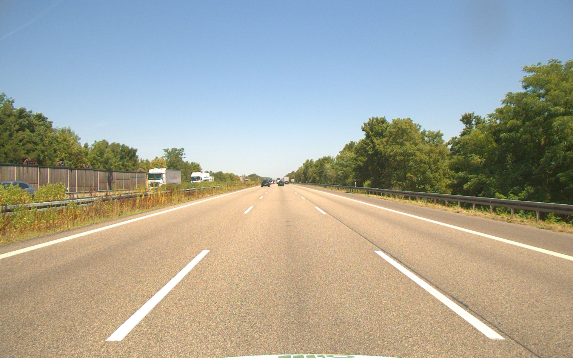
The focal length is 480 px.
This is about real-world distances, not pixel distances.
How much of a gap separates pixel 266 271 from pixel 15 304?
3.69 metres

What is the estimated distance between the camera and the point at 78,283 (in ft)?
23.5

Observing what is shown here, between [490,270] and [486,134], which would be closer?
[490,270]

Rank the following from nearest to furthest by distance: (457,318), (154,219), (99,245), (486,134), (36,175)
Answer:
(457,318), (99,245), (154,219), (486,134), (36,175)

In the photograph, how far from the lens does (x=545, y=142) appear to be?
28550 mm

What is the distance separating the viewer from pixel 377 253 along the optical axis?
33.3ft

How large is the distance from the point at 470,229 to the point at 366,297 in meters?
10.2

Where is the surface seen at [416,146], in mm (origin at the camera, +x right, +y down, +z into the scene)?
(13280, -2978, 50980)

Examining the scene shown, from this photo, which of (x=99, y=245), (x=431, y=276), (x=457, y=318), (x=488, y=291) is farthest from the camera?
(x=99, y=245)

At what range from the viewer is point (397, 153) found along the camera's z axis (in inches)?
2006

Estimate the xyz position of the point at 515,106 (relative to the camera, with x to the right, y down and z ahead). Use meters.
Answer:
(12.88, -3.82, 27.62)

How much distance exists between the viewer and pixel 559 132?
26.4 metres

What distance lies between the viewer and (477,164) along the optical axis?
3245 cm

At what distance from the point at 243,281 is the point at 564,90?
25.0 m

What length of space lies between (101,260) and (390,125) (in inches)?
1811

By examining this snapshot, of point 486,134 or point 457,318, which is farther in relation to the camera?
point 486,134

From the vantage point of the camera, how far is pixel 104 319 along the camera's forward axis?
526 centimetres

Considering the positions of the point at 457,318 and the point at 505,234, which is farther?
the point at 505,234

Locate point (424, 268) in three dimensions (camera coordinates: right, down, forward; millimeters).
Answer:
(2334, 1553, 8448)

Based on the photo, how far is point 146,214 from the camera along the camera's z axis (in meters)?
21.2

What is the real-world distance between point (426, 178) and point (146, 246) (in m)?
36.9

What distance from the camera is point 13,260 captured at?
9246mm

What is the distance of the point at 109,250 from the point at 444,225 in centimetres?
1124
